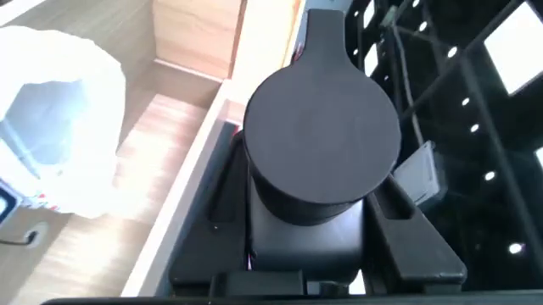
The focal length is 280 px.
Which is farther out, the surface at (103, 242) or the surface at (103, 74)? Tell me briefly. -> Looks like the surface at (103, 242).
Can you see whether the surface at (259, 74) or the surface at (134, 207) is farther from the camera? Tell me briefly. -> The surface at (259, 74) is deeper.
Using depth, how far is the surface at (103, 242) from the surface at (128, 210)? (in m) A rough figure will do. Tell me briefly. -> Around 0.08 m.
is the surface at (128, 210) more distant from the lens than the surface at (102, 285)
Answer yes or no. -> Yes.
Say the depth of the surface at (108, 252). (in m) A rough figure will do. Tell me briefly. -> Maybe 0.59 m.
